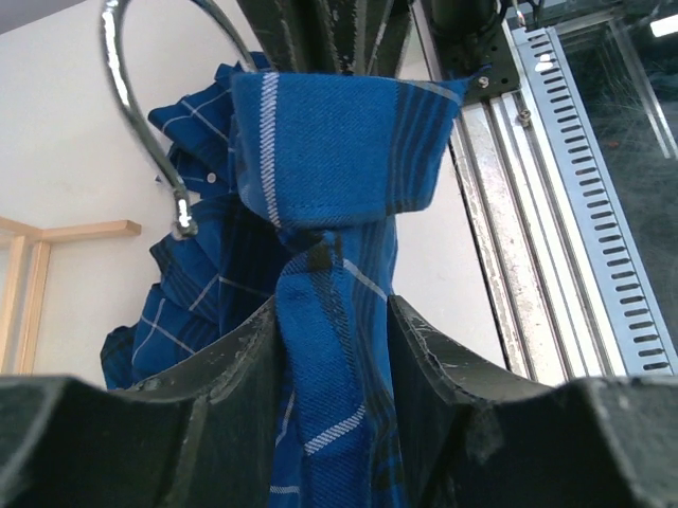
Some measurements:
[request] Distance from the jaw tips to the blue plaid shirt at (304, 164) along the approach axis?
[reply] about 0.007 m
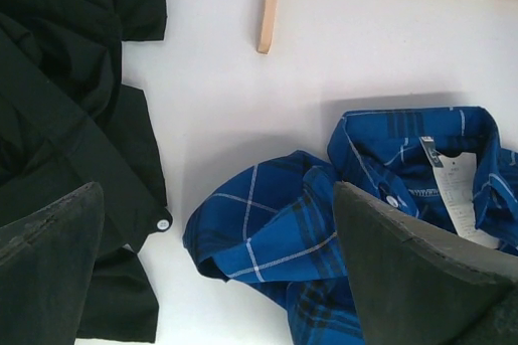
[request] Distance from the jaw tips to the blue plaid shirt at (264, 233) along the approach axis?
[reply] about 0.065 m
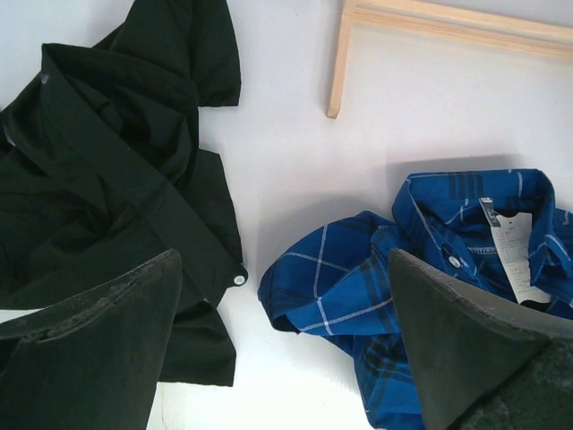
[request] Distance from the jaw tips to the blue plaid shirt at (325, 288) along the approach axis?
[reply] about 0.066 m
